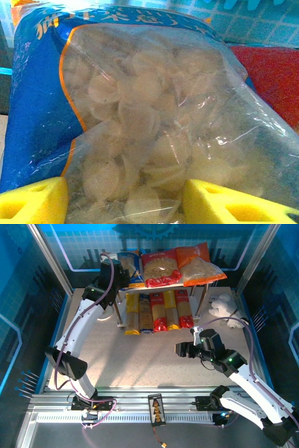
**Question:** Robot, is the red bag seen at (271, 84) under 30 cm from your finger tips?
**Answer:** Yes

